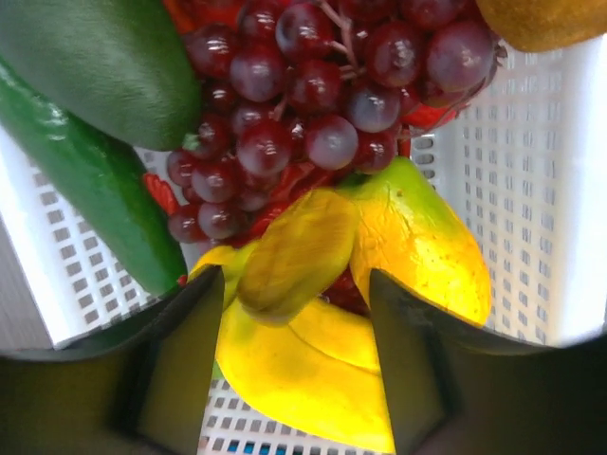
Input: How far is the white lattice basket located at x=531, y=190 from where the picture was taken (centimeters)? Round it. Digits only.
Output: 15
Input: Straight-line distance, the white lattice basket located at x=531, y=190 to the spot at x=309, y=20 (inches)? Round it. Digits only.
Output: 4
